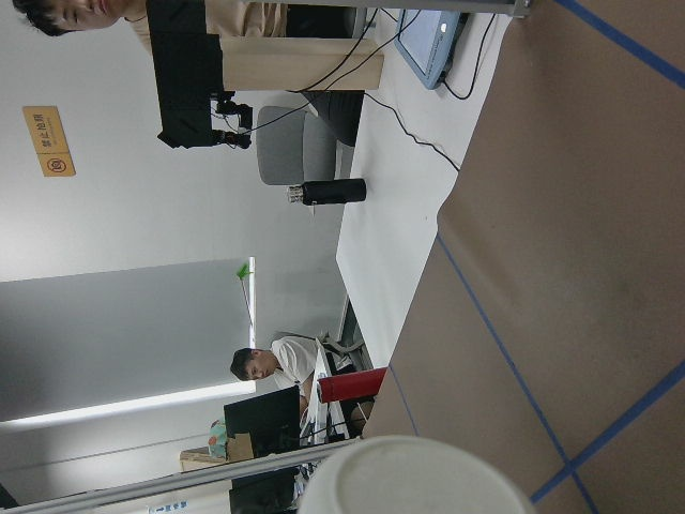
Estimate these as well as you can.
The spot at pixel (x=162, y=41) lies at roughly 107cm from the camera.
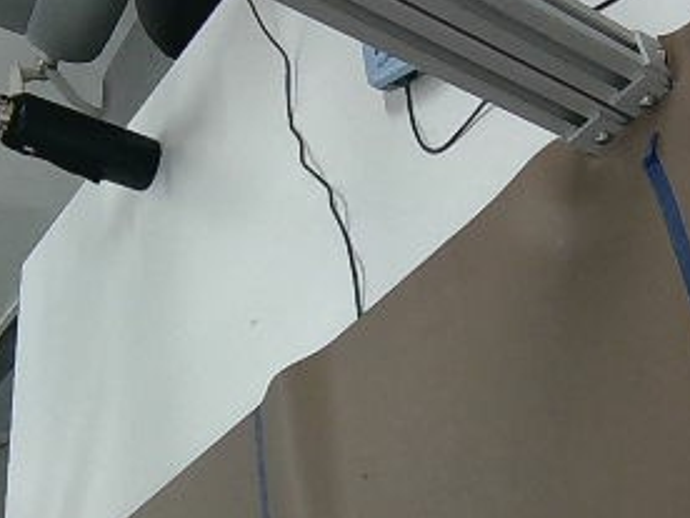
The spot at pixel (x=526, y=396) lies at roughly 65cm from the camera.
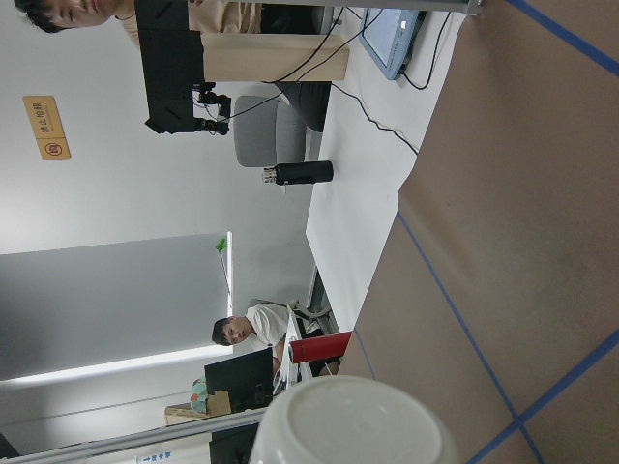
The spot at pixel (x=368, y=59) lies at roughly 113cm from the camera.
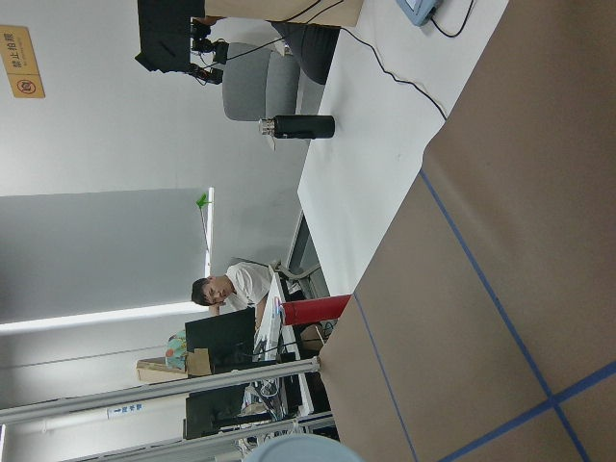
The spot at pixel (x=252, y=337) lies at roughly 214cm from the camera.
